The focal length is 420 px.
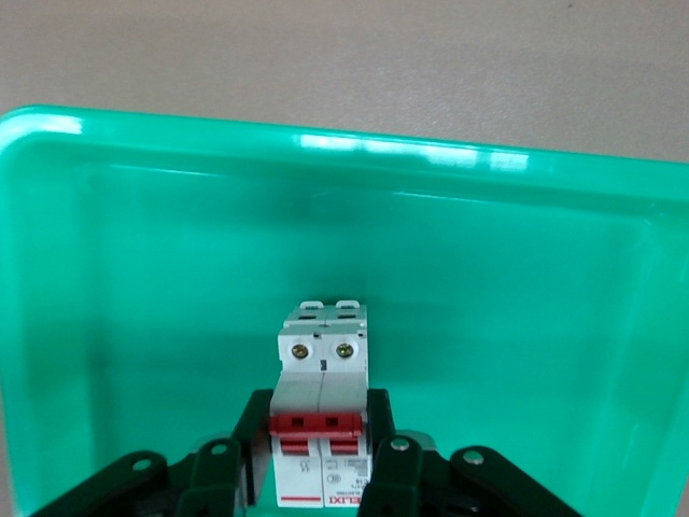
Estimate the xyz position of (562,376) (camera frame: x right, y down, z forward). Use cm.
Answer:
(11.3, 6.1, 21.7)

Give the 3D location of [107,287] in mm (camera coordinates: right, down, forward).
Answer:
(-128, 14, 221)

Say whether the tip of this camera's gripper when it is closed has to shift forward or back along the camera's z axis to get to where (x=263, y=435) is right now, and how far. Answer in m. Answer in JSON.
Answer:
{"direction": "back", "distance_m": 0.025}

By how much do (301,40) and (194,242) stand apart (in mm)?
110

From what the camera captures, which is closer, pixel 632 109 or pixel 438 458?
pixel 438 458

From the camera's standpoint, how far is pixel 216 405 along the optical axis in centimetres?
23.4

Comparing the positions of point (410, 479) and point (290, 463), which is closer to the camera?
point (410, 479)

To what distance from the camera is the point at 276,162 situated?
6.90 inches

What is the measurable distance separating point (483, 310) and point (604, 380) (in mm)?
74

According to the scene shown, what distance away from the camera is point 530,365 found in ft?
0.71

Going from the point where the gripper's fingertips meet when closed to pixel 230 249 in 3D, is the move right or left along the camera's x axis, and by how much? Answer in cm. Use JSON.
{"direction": "left", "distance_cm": 4.8}

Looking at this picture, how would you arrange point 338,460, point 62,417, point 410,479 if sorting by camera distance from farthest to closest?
point 62,417, point 338,460, point 410,479

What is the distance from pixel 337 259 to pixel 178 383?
0.12 m

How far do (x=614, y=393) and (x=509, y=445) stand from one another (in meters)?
0.06

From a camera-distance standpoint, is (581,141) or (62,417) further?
(62,417)

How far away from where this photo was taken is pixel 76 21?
0.620 feet

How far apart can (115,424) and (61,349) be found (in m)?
0.06

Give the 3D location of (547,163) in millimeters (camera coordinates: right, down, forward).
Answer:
(79, -38, 163)

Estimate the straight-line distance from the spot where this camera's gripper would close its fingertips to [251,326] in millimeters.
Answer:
74

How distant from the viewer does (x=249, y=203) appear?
0.673 feet

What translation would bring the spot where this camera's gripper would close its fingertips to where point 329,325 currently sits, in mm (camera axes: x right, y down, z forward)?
(4, -33, 5)

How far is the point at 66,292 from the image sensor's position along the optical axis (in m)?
0.22

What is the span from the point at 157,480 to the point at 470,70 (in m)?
0.19

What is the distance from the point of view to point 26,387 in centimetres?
20.8

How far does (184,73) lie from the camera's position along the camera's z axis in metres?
0.19

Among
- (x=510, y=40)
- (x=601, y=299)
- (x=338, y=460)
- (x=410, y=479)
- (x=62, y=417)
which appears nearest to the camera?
(x=410, y=479)

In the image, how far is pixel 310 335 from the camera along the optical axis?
0.524 feet
